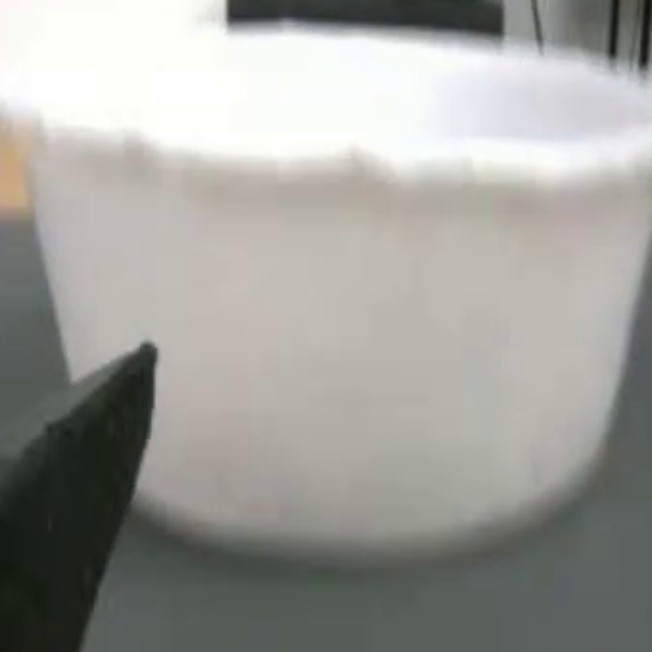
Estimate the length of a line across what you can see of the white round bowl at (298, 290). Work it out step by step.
Real size ≈ 18.0 cm
Edges: (48, 272), (632, 315)
Apparent size = sqrt((632 - 48)^2 + (315 - 272)^2) = 586 px
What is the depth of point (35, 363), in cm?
38.7
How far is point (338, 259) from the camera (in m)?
0.247
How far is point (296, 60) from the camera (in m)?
0.412
